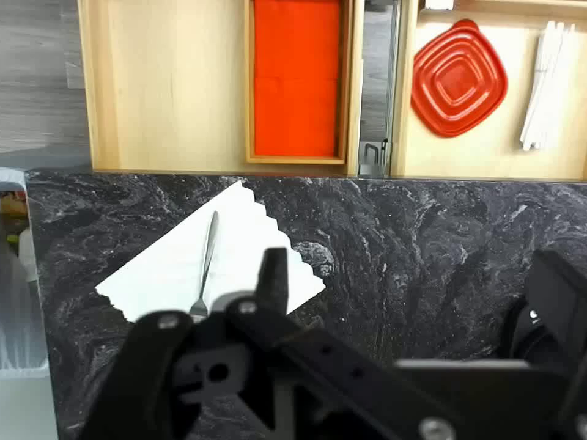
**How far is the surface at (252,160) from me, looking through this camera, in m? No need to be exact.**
0.68m

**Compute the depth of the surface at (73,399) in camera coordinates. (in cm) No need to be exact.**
67cm

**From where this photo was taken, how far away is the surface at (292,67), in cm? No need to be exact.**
70cm

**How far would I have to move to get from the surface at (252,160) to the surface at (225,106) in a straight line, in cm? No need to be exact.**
11cm

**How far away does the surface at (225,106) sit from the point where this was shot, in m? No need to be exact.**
0.72m

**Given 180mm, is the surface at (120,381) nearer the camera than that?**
yes

